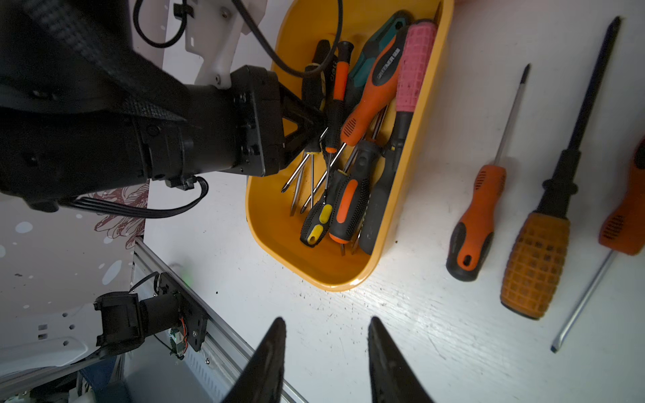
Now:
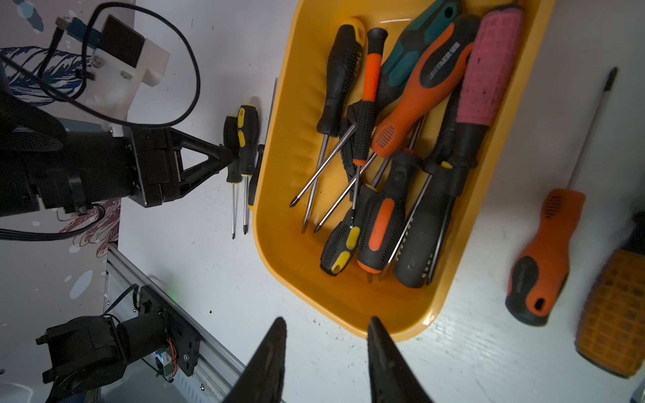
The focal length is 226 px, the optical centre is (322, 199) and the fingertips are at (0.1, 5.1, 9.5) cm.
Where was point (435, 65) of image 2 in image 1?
[382, 67]
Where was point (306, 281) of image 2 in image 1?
[291, 253]
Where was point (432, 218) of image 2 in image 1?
[383, 192]
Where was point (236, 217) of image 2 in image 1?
[240, 207]
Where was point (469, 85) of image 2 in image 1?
[399, 81]
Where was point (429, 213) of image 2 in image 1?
[381, 188]
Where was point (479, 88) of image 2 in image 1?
[405, 83]
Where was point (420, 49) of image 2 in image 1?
[375, 56]
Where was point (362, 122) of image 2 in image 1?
[334, 117]
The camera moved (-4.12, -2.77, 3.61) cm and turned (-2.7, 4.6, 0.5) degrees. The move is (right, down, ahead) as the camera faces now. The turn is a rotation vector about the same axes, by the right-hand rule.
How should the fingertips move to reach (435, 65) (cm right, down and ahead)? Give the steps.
In image 1: (382, 67)
Lens distortion: small
Corrected for the turn = (382, 67) rotated by (2.7, -4.6, -0.5) degrees = (363, 54)
Shift in x = 363 - 435 = -72 px
Pixels from centre = 363 - 322 = 41 px
Depth = (focal length * move right - pixels from centre * move ahead) / shift = (226 * (-4.12) - 41 * 3.61) / (-72) = (-931.12 - 148.01) / (-72) = -1079.13 / (-72) = 15.0 cm
Right of the camera ~ 7.5 cm
Down from the camera ~ -8.3 cm
Offset = (right, down, depth) - fingertips = (7.5, -8.3, 15.0) - (0.1, 5.1, 9.5) = (7.4, -13.4, 5.5) cm
Would the fingertips close on that exact spot? no
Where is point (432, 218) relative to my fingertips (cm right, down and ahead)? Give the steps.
In image 1: (383, 192)
Lens distortion: small
Corrected for the turn = (383, 192) rotated by (2.7, -4.6, -0.5) degrees = (364, 181)
Shift in x = 364 - 432 = -68 px
Pixels from centre = 364 - 322 = 42 px
Depth = (focal length * move right - pixels from centre * move ahead) / shift = (226 * (-4.12) - 42 * 3.61) / (-68) = (-931.12 - 151.62) / (-68) = -1082.74 / (-68) = 15.9 cm
Right of the camera = (x - centre x) * depth / focal length = (432 - 322) * 15.9 / 226 = 7.7 cm
Down from the camera = (y - centre y) * depth / focal length = (218 - 199) * 15.9 / 226 = 1.3 cm
Offset = (right, down, depth) - fingertips = (7.7, 1.3, 15.9) - (0.1, 5.1, 9.5) = (7.6, -3.8, 6.4) cm
Would the fingertips close on that exact spot? no
